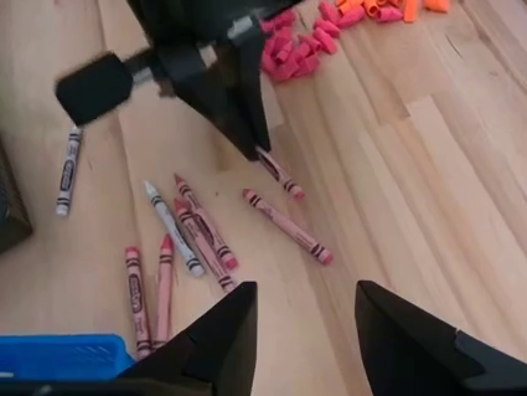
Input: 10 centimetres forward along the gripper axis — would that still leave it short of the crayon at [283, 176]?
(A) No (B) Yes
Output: (B) Yes
